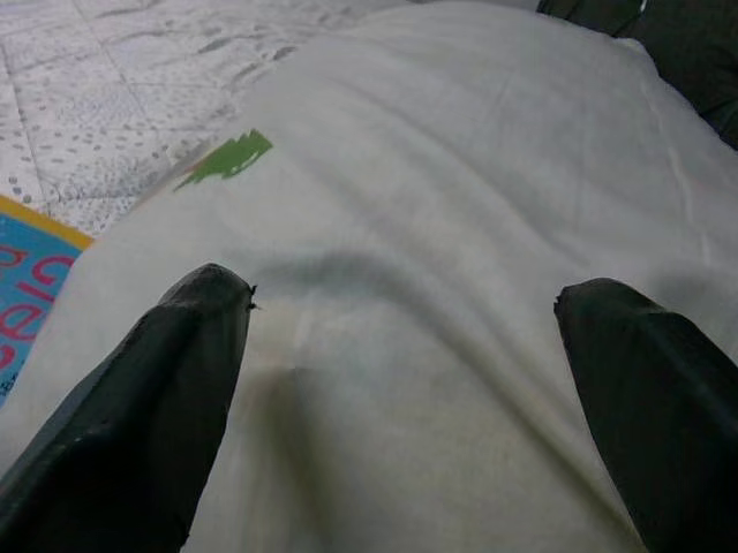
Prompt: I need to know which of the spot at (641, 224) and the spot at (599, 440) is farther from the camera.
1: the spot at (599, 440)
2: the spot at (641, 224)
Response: 2

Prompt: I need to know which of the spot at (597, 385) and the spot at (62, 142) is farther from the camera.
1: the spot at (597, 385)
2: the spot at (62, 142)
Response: 2

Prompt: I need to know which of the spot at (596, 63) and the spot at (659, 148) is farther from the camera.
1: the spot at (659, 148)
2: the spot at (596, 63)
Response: 2

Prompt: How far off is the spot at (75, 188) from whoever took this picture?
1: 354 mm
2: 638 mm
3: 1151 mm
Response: 1

